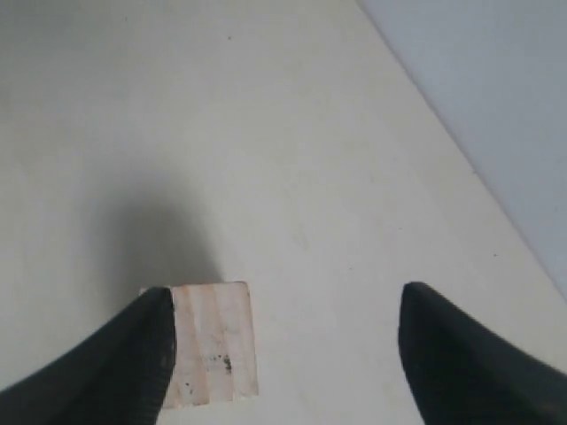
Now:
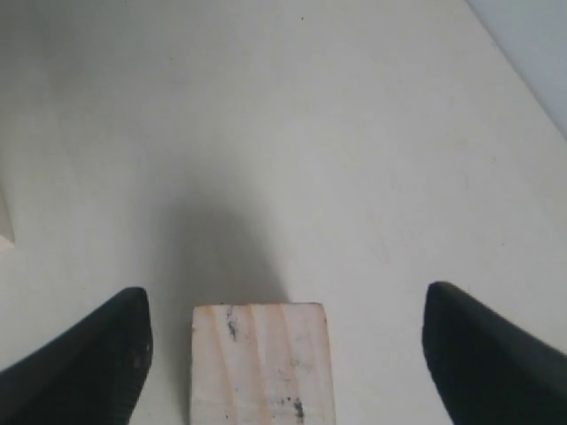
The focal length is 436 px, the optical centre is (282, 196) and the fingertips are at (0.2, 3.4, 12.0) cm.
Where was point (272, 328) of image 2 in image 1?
[205, 302]
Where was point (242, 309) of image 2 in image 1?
[180, 289]
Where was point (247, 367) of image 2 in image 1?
[186, 333]
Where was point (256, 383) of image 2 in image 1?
[193, 345]
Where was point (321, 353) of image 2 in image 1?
[245, 320]
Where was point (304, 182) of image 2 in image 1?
[234, 182]
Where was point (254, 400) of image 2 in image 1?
[191, 358]
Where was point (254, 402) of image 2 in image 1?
[191, 359]
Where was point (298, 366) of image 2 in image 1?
[226, 331]
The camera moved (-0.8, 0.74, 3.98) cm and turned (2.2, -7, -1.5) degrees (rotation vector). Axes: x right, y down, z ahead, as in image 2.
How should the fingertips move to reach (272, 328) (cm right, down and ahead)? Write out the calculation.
Match in image 1: (205, 302)
Lens distortion: small
With the camera's turn undone = (205, 302) rotated by (-2.2, 7, 1.5) degrees = (256, 317)
Parallax in x = 256 − 272 = -16 px
Pixels from centre = 256 − 282 = -26 px
Depth = (focal length × move right − pixels from centre × move ahead) / parallax = (436 × (-0.8) − (-26) × 3.98) / (-16) = (-348.8 − (-103.48)) / (-16) = -245.32 / (-16) = 15.3 cm
Right of the camera = (x − centre x) × depth / focal length = (272 − 282) × 15.3 / 436 = -0.4 cm
Down from the camera = (y − centre y) × depth / focal length = (328 − 196) × 15.3 / 436 = 4.6 cm
Offset = (right, down, depth) − fingertips = (-0.4, 4.6, 15.3) − (0.2, 3.4, 12.0) = (-0.6, 1.2, 3.3) cm
Between the fingers? no
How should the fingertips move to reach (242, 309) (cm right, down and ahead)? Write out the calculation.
Match in image 1: (180, 289)
Lens distortion: small
With the camera's turn undone = (180, 289) rotated by (-2.2, 7, 1.5) degrees = (232, 303)
Parallax in x = 232 − 242 = -10 px
Pixels from centre = 232 − 282 = -50 px
Depth = (focal length × move right − pixels from centre × move ahead) / parallax = (436 × (-0.8) − (-50) × 3.98) / (-10) = (-348.8 − (-199)) / (-10) = -149.8 / (-10) = 15.0 cm
Right of the camera = (x − centre x) × depth / focal length = (242 − 282) × 15.0 / 436 = -1.4 cm
Down from the camera = (y − centre y) × depth / focal length = (309 − 196) × 15.0 / 436 = 3.9 cm
Offset = (right, down, depth) − fingertips = (-1.4, 3.9, 15.0) − (0.2, 3.4, 12.0) = (-1.6, 0.5, 3.0) cm
Between the fingers? no
